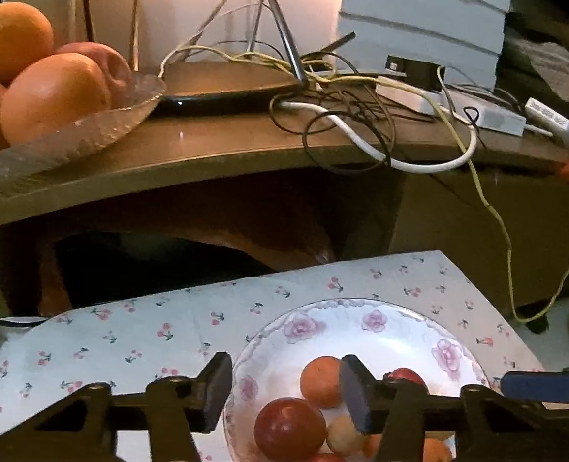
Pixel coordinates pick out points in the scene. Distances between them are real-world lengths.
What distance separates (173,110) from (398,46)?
467 millimetres

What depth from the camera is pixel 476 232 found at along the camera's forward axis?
1.323ft

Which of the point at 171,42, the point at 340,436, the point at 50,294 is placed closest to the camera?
the point at 340,436

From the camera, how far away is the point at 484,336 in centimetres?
29.2

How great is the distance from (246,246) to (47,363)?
21.7 centimetres

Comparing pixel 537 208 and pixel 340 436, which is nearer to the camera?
pixel 340 436

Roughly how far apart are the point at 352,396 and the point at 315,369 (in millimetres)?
118

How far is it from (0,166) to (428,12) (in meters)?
0.70

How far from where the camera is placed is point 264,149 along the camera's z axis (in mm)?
276

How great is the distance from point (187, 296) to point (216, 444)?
0.472 feet

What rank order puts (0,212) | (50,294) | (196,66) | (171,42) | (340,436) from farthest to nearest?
(171,42), (196,66), (50,294), (0,212), (340,436)

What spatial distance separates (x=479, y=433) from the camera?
0.203 feet

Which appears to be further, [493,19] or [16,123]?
[493,19]

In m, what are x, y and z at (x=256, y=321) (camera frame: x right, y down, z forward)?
(-0.024, 0.075, 0.300)

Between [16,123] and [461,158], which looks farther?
[461,158]

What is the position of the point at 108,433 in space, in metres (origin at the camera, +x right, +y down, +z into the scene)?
(-0.039, 0.043, 0.064)

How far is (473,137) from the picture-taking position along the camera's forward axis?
0.36m

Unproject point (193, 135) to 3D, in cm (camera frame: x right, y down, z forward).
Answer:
(-7.7, -8.3, 30.0)

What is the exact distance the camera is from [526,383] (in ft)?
0.56

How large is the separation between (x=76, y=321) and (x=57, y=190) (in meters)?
0.13

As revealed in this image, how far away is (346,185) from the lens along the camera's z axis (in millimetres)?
450

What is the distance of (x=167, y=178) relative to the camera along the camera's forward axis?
25.3 centimetres

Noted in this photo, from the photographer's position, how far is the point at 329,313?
0.28 m
